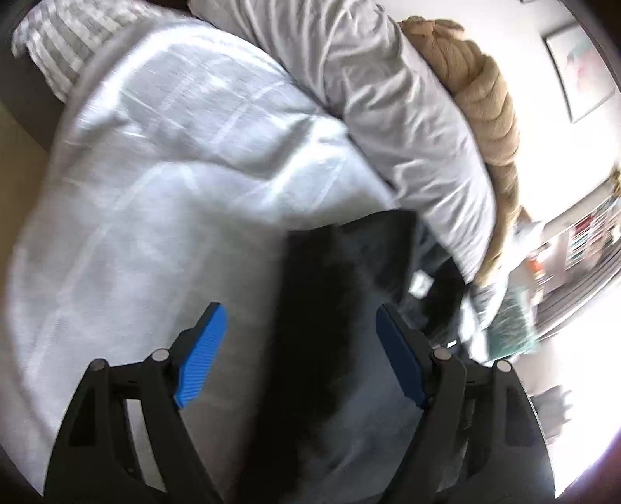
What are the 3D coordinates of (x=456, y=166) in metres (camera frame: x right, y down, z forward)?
(0.266, -0.142, 0.335)

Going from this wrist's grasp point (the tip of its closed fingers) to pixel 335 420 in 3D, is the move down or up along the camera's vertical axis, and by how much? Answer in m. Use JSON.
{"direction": "down", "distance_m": 0.084}

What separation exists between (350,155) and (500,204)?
0.453 m

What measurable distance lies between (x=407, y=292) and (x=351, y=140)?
245 mm

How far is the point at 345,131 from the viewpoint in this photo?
316mm

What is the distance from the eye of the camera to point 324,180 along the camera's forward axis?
0.851ft

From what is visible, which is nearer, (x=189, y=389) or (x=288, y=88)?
(x=189, y=389)

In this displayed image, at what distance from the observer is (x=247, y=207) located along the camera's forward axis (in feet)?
0.642

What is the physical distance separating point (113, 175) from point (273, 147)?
0.494ft

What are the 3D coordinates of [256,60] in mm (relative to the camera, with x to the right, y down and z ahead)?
(-60, -244, 235)

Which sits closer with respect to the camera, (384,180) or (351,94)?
(351,94)

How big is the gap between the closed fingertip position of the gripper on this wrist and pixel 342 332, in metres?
0.062

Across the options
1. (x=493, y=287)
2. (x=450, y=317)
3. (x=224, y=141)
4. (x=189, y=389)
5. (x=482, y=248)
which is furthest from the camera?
(x=493, y=287)

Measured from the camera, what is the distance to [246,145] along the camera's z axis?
206 mm

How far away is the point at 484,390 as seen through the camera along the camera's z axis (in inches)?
2.18

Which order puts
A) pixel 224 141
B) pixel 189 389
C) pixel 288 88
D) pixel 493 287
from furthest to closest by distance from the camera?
pixel 493 287 → pixel 288 88 → pixel 224 141 → pixel 189 389

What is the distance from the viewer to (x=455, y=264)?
38.1 centimetres

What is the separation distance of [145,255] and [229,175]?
3.98 inches

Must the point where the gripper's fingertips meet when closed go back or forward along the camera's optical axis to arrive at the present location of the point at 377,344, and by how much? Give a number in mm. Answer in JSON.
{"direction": "forward", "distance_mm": 57}

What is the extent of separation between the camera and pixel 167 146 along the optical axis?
0.173 metres

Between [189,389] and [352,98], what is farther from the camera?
[352,98]

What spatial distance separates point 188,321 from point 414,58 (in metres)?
0.457

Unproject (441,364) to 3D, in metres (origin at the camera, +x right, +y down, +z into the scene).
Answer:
(0.048, 0.040, 0.065)

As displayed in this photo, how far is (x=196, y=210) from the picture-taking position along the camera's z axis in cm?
15.5

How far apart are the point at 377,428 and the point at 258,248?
18.8 cm

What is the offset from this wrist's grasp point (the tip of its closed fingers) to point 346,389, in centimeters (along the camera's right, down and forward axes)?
(3.2, 6.7, 1.9)

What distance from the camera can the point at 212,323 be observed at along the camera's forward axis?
0.310ft
